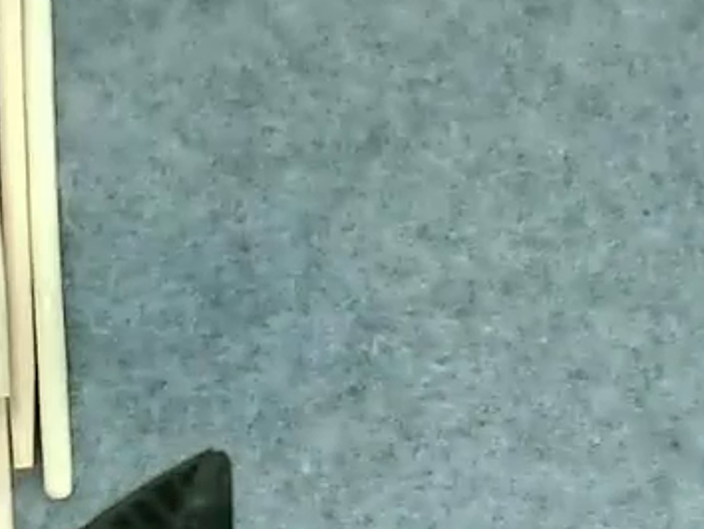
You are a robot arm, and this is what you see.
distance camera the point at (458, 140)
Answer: around 200mm
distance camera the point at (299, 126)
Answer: around 195mm
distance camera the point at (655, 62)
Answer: around 209mm
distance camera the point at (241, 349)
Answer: around 189mm
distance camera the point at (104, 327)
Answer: around 185mm
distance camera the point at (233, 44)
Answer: around 194mm
